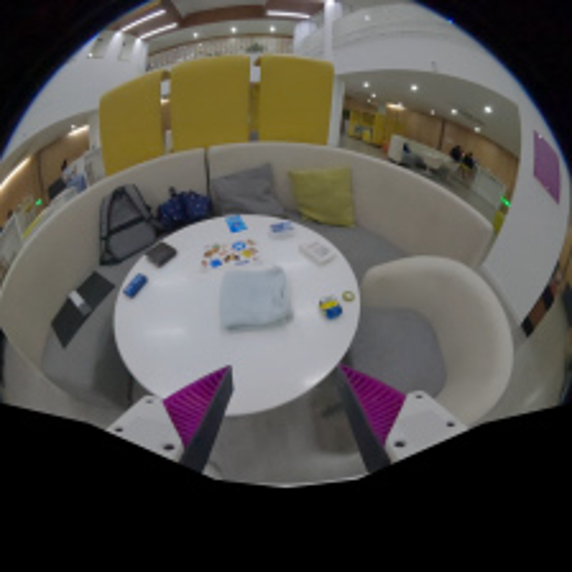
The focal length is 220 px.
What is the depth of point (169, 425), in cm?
7.4
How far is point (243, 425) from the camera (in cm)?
98.4
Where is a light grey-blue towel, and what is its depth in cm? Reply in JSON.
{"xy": [248, 300], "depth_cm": 62.2}
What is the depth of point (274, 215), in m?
1.364
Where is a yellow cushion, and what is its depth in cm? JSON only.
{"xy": [323, 195], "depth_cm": 134.7}
